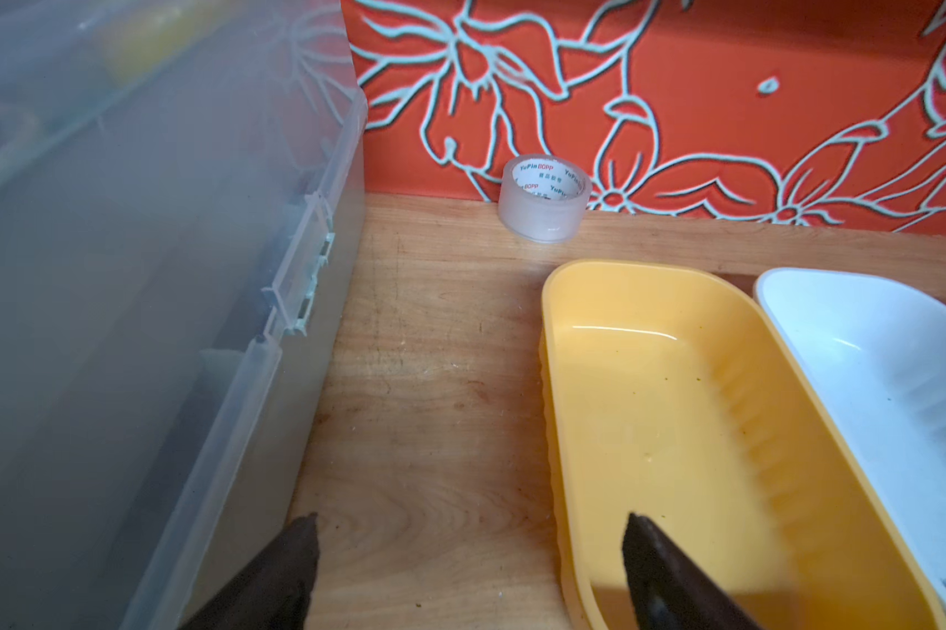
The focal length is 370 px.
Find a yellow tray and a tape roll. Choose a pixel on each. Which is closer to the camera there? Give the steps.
Yellow tray: pixel (692, 433), depth ≈ 27.3 cm
Tape roll: pixel (547, 209), depth ≈ 38.2 cm
Depths: 27.3 < 38.2
Closer to the camera: yellow tray
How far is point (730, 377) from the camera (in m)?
0.285
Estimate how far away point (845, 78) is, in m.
0.377
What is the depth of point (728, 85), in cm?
38.6
